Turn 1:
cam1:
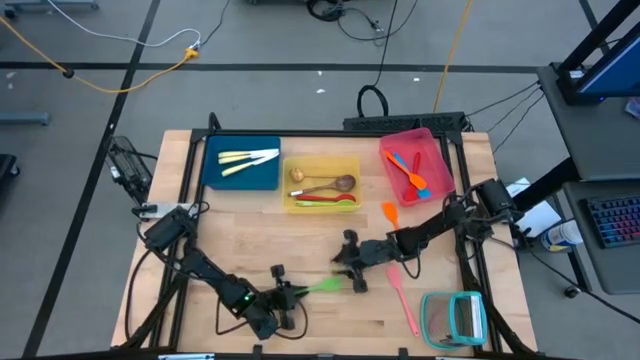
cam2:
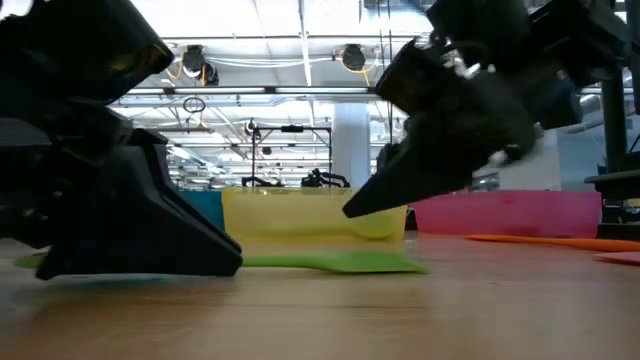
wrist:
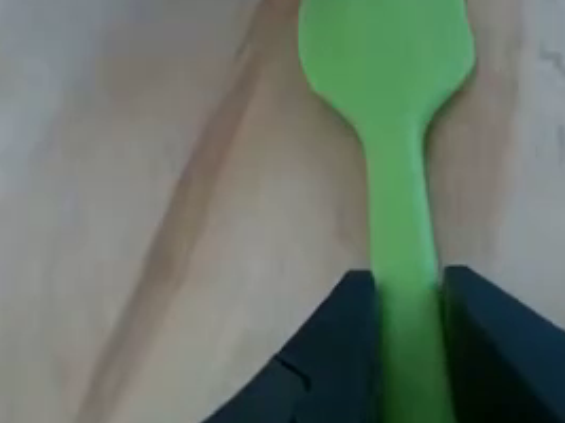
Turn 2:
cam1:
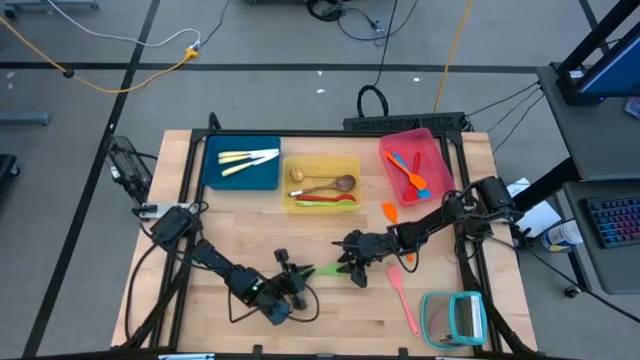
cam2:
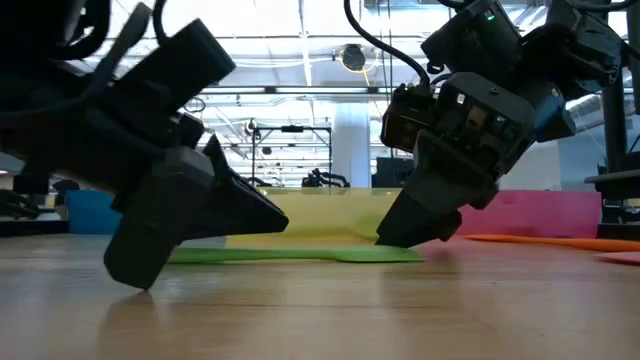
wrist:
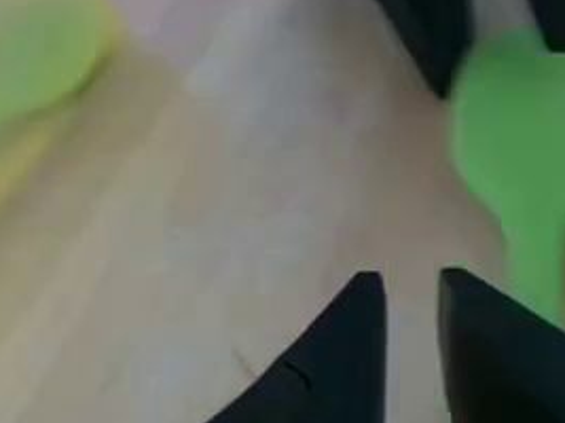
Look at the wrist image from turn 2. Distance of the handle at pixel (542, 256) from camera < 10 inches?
yes
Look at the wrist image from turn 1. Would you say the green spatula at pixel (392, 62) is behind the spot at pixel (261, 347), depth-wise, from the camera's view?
yes
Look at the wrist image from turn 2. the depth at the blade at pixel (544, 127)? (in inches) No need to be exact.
5 inches
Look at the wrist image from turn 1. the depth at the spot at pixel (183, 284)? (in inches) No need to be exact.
5 inches
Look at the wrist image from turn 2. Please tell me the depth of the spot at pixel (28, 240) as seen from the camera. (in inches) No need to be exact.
9 inches
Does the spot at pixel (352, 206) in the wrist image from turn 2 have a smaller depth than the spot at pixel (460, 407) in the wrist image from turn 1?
no
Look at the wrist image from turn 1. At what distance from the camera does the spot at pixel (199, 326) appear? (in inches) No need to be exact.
5 inches
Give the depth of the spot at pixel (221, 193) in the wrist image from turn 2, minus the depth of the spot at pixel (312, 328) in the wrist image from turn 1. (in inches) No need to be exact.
4 inches
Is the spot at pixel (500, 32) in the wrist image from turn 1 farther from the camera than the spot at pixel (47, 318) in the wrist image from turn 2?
no
